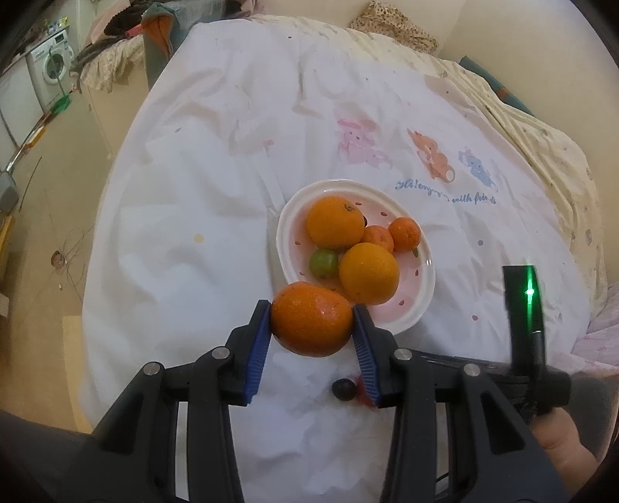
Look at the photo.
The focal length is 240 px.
Comparing pixel 298,233 with pixel 479,273, the nearer to the camera is pixel 298,233.
Comparing pixel 236,252 with pixel 280,116, the nearer to the camera is pixel 236,252.
The distance from the camera to pixel 202,152 is 26.4 cm.
The distance separating pixel 202,152 and pixel 479,273 is roughly 44.2 cm.
